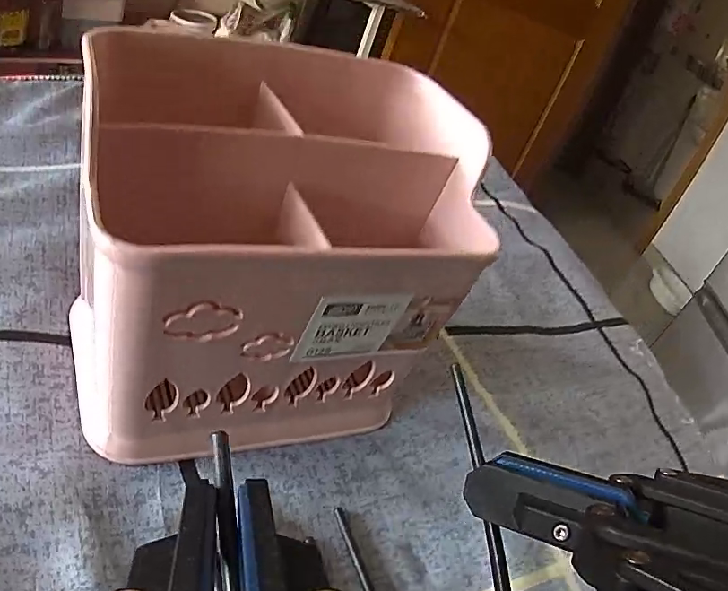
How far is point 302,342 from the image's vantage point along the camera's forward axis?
192 mm

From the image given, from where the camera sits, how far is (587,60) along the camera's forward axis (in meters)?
1.626

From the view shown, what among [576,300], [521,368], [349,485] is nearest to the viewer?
[349,485]

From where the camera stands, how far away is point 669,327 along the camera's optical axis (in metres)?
0.957

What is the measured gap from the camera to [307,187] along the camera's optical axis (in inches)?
7.87

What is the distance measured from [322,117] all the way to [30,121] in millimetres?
258

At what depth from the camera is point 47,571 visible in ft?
0.496

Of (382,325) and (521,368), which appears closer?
(382,325)

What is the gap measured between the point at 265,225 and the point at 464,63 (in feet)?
4.798

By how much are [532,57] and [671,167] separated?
8.633 feet

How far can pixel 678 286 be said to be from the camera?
2438 mm

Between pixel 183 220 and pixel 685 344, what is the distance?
1.009 m

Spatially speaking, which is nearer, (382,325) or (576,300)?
(382,325)

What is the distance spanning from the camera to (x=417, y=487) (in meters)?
0.244

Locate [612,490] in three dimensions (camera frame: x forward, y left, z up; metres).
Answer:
(0.156, -0.082, -0.058)

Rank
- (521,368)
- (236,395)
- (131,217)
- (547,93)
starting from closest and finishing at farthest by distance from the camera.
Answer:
(131,217) < (236,395) < (521,368) < (547,93)

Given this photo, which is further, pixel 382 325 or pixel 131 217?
pixel 382 325

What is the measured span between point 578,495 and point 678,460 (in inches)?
10.18

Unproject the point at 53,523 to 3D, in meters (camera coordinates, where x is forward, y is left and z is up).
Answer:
(0.163, 0.109, -0.082)

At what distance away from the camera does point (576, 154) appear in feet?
10.433

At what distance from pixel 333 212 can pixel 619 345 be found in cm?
30.6

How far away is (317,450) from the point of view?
23.9cm

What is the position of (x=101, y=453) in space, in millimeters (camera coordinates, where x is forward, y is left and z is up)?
(196, 103, -63)
